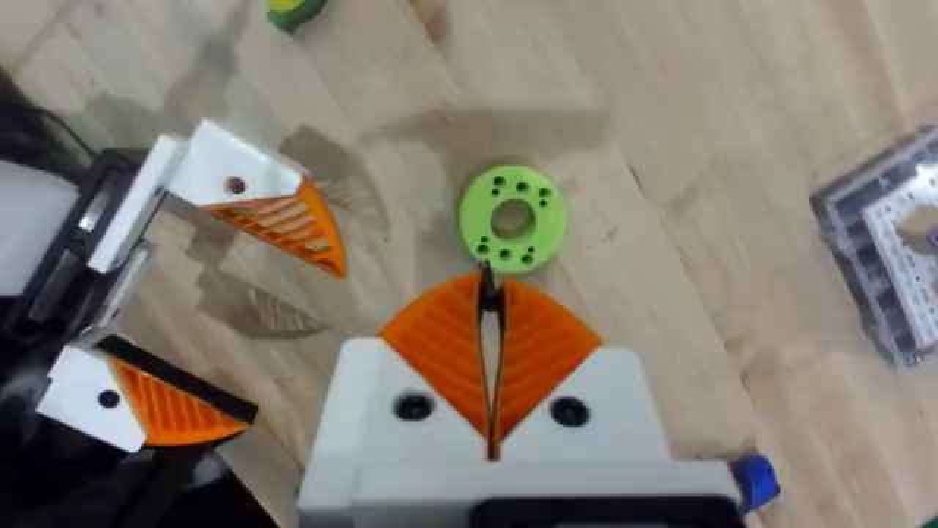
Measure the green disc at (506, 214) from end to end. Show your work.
True size ≈ 9.1 cm
Edge pixels: (467, 188), (557, 248)
Size in the image = √((557 − 467)² + (248 − 188)²) = 108 px
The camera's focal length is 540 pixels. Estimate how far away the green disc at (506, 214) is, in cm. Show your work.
Distance = focal length × true size / size in the image = 540 × 9.1 / 108 = 45.5 cm
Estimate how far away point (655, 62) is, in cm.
43.7
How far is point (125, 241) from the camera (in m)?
0.25
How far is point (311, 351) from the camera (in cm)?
47.3
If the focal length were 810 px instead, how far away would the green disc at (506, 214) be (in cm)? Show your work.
Distance = focal length × true size / size in the image = 810 × 9.1 / 108 = 68.2 cm
